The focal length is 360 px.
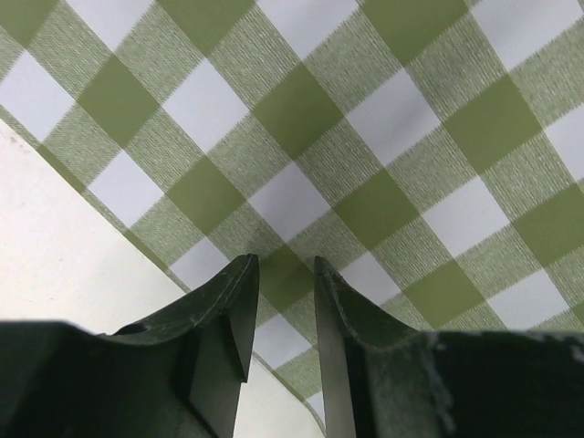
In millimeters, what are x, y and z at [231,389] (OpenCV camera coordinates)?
(-16, 44, 95)

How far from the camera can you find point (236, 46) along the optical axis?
0.409 feet

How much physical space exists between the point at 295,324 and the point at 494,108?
11.9cm

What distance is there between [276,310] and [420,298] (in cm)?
6.4

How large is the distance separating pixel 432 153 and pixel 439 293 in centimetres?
6.0

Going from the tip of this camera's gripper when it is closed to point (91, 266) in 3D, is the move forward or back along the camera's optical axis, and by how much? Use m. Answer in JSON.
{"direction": "forward", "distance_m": 0.019}

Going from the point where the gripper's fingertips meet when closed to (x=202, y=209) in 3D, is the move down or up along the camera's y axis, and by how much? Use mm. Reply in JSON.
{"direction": "up", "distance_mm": 22}

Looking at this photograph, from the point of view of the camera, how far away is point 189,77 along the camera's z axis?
0.13 metres

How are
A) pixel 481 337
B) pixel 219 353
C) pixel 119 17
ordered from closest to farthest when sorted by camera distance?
pixel 481 337 → pixel 219 353 → pixel 119 17

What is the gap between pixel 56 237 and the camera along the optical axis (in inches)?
6.50

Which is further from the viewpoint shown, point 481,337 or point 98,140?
point 98,140

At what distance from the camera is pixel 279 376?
0.589 feet

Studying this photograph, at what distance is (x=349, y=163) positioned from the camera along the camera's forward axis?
0.14 m

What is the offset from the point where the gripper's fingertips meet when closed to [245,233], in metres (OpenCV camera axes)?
(-0.015, -0.012, 0.003)

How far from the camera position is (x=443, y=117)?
0.412 feet

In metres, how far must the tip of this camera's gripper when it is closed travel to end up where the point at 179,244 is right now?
0.05

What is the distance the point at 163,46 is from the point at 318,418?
18.8 centimetres

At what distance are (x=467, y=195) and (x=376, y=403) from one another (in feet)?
0.37

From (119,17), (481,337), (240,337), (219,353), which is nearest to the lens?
(481,337)

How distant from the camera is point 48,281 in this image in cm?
17.5

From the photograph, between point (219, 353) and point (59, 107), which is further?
point (59, 107)

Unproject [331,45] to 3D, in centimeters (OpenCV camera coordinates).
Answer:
(1.3, -6.1, 12.1)

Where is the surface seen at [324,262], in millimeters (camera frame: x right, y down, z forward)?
(12, 14, 132)

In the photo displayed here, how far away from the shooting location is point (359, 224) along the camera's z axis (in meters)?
0.14

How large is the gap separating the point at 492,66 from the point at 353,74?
0.05m

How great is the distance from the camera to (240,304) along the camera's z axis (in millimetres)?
104

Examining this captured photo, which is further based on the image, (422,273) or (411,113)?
(422,273)
